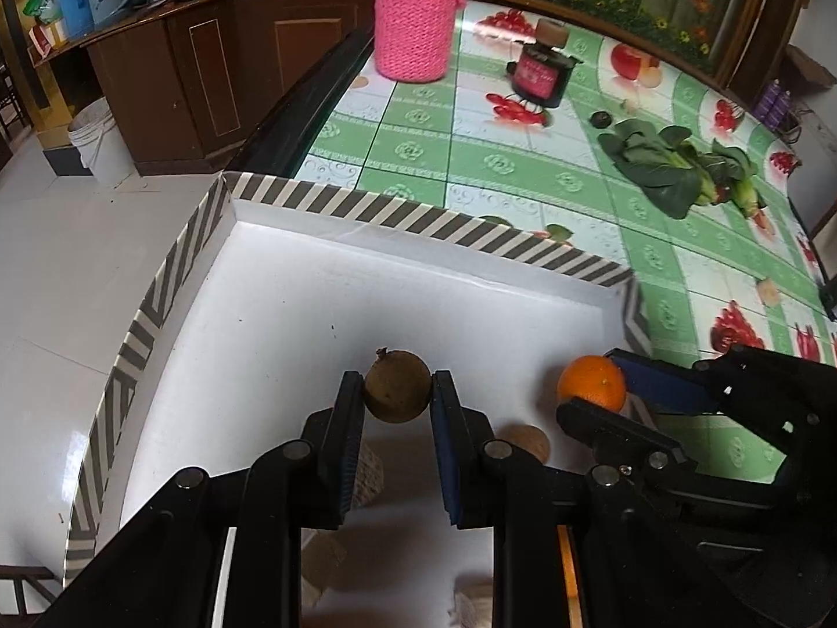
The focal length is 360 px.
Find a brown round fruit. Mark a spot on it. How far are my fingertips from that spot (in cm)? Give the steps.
Where the fingertips would meet: pixel (395, 383), depth ≈ 13.1 cm
Brown round fruit: pixel (398, 381), depth ≈ 11.1 cm
Ahead = object depth - fingertip depth = 11.1 - 13.1 = -2.0 cm
Right of the fingertips ≈ 0.1 cm
Down from the fingertips ≈ -0.6 cm
Straight-line distance = √(ahead² + right² + down²) = √((-2.0)² + 0.1² + (-0.6)²) = 2.1 cm
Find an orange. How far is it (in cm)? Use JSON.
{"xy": [595, 379], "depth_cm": 12.2}
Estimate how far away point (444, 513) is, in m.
0.125
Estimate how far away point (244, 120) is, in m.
1.227
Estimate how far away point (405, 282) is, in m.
0.179
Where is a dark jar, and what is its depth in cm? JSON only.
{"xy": [540, 78], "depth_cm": 28.8}
